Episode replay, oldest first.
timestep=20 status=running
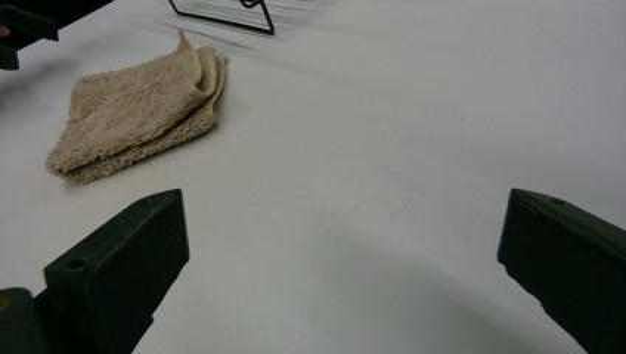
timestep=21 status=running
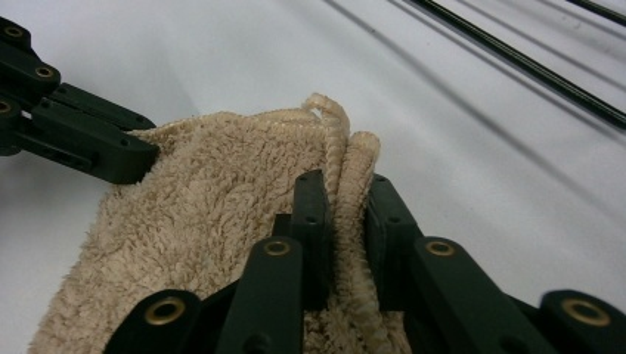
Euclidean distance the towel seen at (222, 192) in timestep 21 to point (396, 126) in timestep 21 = 7 cm
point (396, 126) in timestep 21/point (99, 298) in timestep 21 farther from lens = point (396, 126) in timestep 21
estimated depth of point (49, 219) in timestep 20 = 22 cm
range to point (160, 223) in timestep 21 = 10 cm
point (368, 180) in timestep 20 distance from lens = 17 cm
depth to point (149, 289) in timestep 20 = 7 cm
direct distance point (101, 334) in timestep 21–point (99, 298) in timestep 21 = 1 cm
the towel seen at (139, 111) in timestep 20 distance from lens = 25 cm
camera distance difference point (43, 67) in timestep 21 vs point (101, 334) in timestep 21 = 3 cm
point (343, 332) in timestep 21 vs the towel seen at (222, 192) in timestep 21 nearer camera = point (343, 332) in timestep 21
